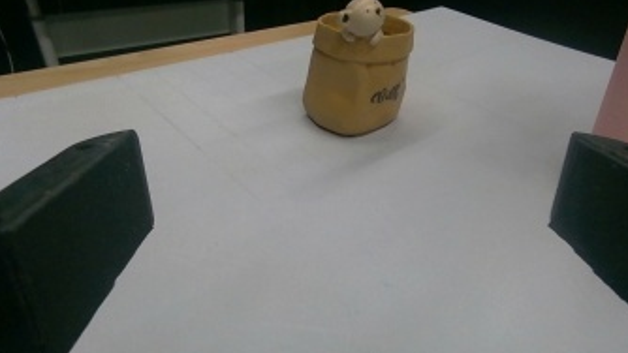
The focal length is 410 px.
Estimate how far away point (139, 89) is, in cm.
35.9
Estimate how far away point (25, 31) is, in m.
1.338
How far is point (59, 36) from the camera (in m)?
1.444
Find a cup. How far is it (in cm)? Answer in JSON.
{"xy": [360, 72], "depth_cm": 29.1}
